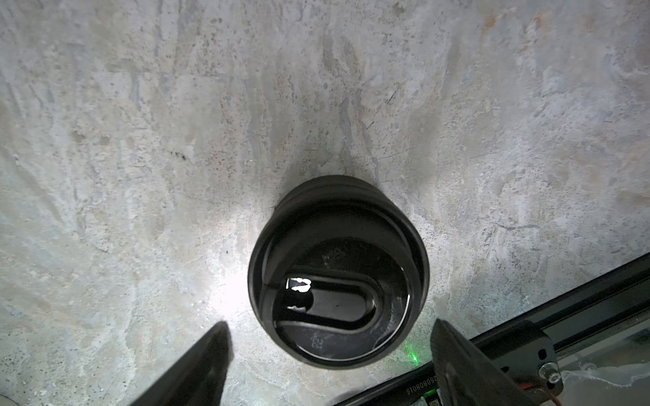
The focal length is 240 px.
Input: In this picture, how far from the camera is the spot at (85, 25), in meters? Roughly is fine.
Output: ~0.12 m.
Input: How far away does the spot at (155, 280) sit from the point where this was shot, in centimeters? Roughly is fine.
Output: ~16 cm.
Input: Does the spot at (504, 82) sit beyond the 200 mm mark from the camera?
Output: No.
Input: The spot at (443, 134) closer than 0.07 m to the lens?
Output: No.
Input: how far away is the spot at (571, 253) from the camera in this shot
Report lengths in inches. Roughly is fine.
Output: ~7 in.
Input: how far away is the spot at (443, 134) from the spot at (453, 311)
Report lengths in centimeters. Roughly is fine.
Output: ~12 cm.
